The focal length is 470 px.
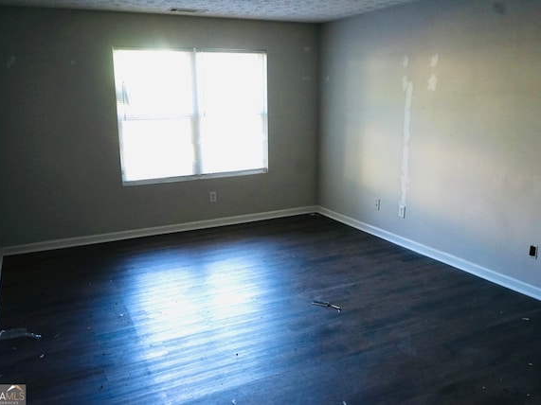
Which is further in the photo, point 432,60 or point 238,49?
point 238,49

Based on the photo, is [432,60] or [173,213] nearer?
[432,60]

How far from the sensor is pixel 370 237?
508 cm

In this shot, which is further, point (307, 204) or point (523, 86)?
point (307, 204)

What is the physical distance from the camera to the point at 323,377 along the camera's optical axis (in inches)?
102

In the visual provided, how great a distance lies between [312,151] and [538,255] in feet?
10.1

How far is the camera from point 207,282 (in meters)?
3.92

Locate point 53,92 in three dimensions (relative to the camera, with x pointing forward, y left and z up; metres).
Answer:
(4.53, 2.10, 1.07)

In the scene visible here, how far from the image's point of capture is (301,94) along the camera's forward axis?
5768 mm

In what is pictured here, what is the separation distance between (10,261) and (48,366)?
6.83 ft

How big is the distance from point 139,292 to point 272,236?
5.91 feet

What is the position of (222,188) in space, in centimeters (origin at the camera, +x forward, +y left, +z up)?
(554, 57, 16)

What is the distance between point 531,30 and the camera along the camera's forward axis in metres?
3.37

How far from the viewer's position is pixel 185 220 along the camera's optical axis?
5382 millimetres

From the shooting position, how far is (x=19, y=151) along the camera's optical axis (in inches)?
177

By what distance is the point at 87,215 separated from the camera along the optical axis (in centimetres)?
488

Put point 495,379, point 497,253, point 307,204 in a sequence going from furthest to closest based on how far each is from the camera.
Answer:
point 307,204, point 497,253, point 495,379

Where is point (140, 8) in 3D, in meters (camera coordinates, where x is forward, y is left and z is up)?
(4.47, 1.24, 1.85)

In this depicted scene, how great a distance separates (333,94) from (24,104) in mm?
3314

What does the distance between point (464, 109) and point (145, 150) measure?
125 inches

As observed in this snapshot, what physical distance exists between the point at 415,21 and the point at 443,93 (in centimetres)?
75

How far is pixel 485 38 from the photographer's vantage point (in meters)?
3.69

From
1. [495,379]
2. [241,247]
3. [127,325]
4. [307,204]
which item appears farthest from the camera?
[307,204]
